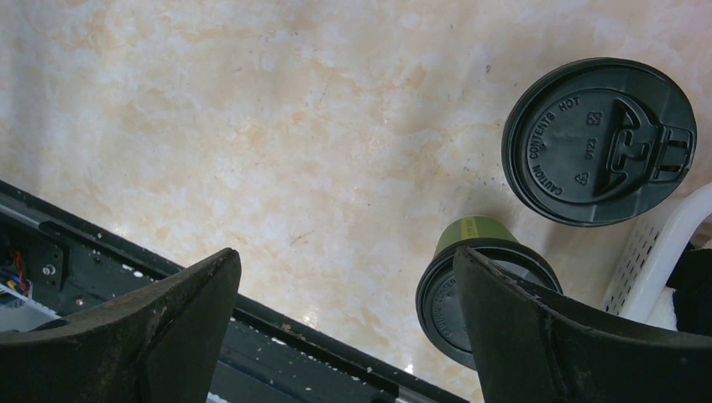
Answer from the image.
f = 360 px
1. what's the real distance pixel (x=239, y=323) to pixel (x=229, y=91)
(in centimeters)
Somewhere around 25.6 cm.
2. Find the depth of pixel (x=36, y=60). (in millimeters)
It's roughly 388 mm from the lens.
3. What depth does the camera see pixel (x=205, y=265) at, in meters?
Pixel (x=205, y=265) sits about 0.117 m away.
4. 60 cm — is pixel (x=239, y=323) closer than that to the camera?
Yes
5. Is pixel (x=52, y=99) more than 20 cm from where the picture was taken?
Yes
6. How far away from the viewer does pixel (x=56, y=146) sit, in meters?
Looks like 0.413 m.
